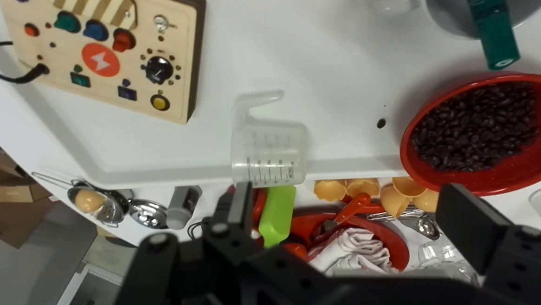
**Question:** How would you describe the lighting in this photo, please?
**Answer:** Bright and fairly even

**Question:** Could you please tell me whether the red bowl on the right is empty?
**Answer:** No, it isn't.

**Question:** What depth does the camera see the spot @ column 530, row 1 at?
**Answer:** roughly 252 mm

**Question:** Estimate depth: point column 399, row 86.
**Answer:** roughly 374 mm

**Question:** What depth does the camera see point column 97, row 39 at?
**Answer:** roughly 361 mm

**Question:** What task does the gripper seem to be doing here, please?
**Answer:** Possibly scooping or measuring coffee beans

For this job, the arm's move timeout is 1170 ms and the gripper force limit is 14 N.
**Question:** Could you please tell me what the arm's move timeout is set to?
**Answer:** 1170 ms

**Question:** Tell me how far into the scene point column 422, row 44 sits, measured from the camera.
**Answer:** roughly 338 mm

